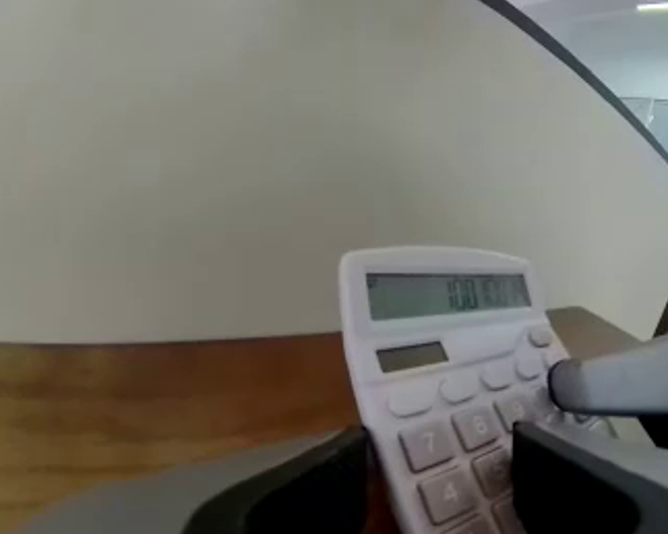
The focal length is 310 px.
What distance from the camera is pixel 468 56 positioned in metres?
0.177

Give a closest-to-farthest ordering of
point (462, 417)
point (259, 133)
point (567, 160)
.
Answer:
point (462, 417) → point (259, 133) → point (567, 160)

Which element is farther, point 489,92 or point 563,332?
point 563,332

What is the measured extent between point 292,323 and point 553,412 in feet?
0.531

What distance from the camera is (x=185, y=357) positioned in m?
0.185

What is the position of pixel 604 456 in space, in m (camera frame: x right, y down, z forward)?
(0.069, 0.054, 0.055)

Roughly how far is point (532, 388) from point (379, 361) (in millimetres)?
63

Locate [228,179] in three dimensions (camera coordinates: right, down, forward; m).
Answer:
(-0.057, -0.046, 0.172)

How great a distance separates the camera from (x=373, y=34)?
16.1 centimetres

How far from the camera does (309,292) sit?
0.207m

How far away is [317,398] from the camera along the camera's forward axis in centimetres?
16.3

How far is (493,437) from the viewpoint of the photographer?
3.48 inches

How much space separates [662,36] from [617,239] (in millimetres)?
3163

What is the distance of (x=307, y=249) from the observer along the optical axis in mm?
197

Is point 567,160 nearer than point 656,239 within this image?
Yes

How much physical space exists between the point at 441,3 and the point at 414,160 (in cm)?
10.7

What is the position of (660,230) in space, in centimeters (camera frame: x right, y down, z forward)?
(55.9, -7.4, 34.6)

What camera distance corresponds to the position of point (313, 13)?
15.1cm

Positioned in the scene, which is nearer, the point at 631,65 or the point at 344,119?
the point at 344,119

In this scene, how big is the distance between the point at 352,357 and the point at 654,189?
0.528 m

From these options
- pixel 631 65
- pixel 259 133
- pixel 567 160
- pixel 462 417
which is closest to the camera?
pixel 462 417

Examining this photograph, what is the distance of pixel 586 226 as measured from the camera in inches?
10.58
